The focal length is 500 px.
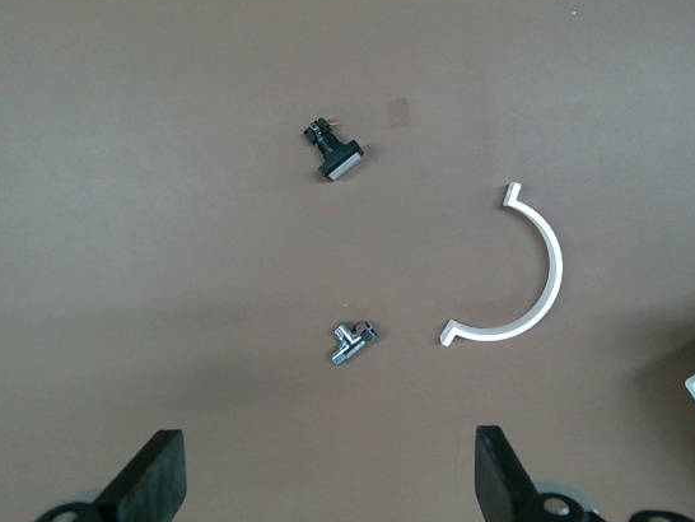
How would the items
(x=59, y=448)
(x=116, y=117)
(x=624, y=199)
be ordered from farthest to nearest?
1. (x=59, y=448)
2. (x=116, y=117)
3. (x=624, y=199)

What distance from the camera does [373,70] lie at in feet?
1.76

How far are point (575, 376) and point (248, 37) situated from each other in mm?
529

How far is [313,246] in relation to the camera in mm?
562

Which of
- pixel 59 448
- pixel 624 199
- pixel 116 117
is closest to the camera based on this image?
pixel 624 199

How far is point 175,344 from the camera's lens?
589 millimetres

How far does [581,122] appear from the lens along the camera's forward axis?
52.3 cm

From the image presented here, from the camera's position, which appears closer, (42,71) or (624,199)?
(624,199)

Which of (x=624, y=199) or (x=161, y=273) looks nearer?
(x=624, y=199)

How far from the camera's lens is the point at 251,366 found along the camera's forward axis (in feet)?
1.92

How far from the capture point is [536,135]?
52.9 centimetres

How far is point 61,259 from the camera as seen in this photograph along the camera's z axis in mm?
589

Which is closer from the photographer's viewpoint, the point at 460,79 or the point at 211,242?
the point at 460,79

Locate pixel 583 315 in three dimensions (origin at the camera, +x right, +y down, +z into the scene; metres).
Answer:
(0.266, 0.061, 0.546)

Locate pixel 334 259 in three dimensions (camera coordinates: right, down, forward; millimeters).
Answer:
(-15, -2, 562)

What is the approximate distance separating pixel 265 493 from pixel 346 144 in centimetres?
42.5

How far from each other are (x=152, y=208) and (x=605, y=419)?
22.65 inches

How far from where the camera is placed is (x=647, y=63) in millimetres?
511

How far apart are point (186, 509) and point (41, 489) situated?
0.603ft

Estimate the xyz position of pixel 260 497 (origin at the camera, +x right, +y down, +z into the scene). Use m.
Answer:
(-0.105, 0.285, 0.602)

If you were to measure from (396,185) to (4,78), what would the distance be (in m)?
0.47

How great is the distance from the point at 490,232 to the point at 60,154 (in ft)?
1.64

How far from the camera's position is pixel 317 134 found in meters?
0.53
